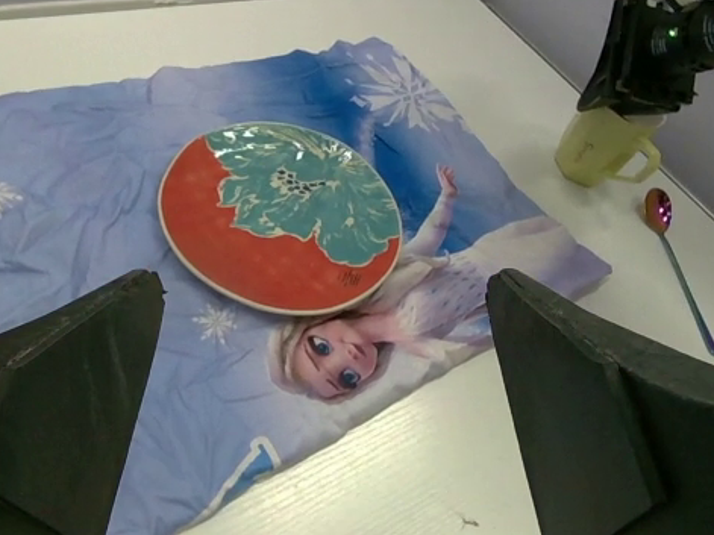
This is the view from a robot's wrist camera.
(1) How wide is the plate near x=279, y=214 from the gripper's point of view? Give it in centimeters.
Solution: about 21.4 cm
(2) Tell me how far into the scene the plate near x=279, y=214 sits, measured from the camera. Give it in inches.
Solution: about 21.0 in
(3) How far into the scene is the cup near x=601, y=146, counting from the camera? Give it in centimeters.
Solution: about 65.6 cm
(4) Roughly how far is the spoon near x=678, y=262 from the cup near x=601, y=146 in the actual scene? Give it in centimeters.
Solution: about 15.8 cm
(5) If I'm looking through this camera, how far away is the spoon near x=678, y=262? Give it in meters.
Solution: about 0.661 m
